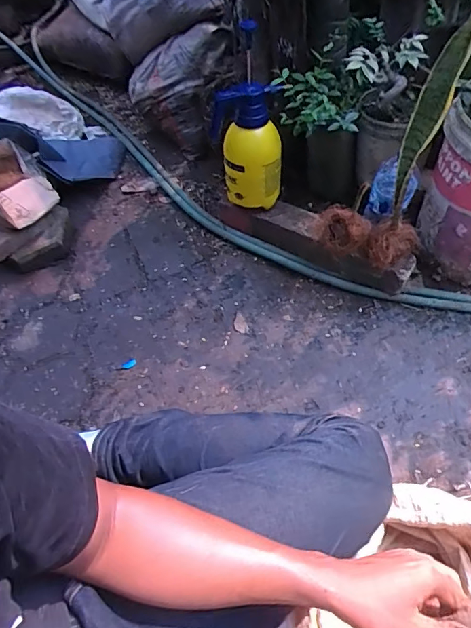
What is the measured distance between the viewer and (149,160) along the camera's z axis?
1.517 metres

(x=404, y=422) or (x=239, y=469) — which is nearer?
(x=239, y=469)

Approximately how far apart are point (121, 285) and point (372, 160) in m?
0.706

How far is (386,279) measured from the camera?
1.007 metres

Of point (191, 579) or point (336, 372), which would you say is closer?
point (191, 579)

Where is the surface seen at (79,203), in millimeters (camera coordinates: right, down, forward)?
(-485, -345, 1393)

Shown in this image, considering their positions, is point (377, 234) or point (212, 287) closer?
point (377, 234)

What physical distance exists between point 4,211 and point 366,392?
101.3 centimetres

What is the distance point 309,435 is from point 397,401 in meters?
0.385

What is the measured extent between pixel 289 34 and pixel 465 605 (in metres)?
1.044

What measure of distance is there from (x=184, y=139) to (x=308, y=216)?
60.2cm

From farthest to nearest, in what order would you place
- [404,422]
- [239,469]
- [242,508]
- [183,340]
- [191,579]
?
[183,340]
[404,422]
[239,469]
[242,508]
[191,579]

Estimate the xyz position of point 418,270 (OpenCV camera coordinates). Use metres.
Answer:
(0.442, -0.104, 1.081)

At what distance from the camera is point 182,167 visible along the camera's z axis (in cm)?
147.3

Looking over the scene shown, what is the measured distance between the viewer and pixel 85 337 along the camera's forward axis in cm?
108.3

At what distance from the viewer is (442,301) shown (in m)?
1.033

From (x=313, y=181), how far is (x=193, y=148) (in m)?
0.413

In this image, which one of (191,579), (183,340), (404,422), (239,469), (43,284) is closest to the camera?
(191,579)

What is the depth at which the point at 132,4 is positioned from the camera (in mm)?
1465

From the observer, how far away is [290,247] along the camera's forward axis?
1.133m

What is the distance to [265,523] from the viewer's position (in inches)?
19.51

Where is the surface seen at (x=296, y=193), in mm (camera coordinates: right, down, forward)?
(183, -358, 1332)

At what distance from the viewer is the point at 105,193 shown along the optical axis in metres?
1.419
